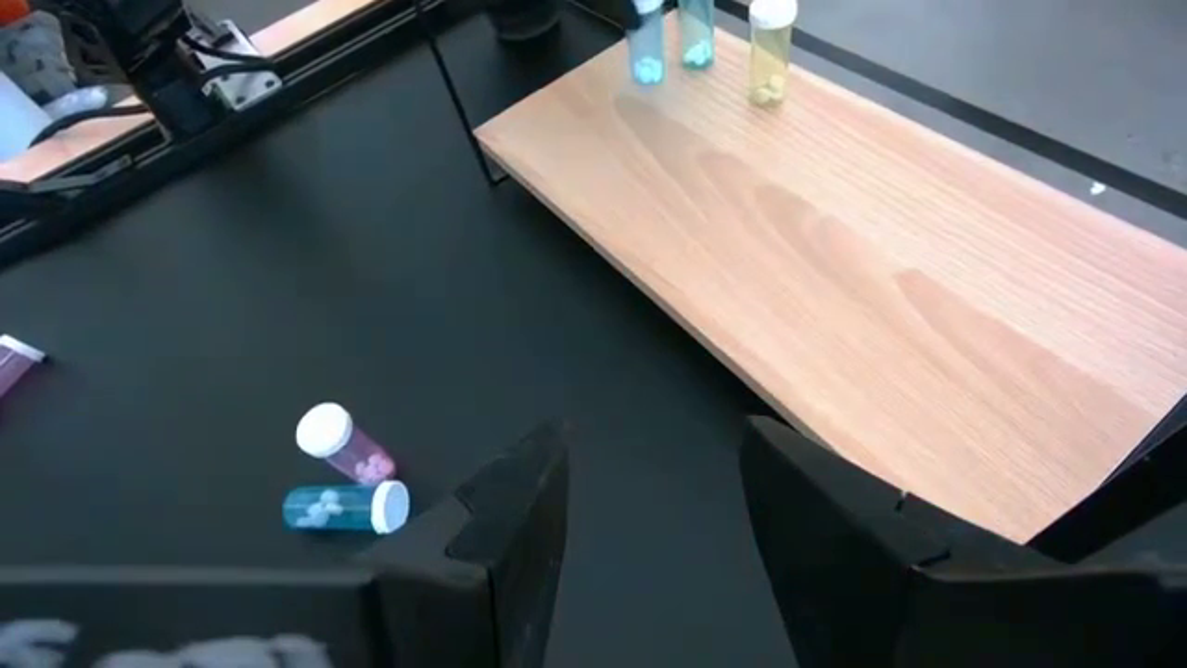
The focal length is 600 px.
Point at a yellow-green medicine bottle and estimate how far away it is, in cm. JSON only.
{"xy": [772, 62], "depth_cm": 37.3}
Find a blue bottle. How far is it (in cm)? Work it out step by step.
Pixel: (344, 507)
Edge pixels: (282, 507), (408, 507)
Span in the image = 408 - 282 = 126 px
Actual span ≈ 6.7 cm
Depth = focal length · actual span / span in the image = 600 · 6.7 / 126 = 31.9 cm
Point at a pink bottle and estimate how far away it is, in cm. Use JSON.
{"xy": [331, 438], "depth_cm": 28.7}
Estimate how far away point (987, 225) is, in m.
0.306
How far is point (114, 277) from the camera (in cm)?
47.8
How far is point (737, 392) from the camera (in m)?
0.328
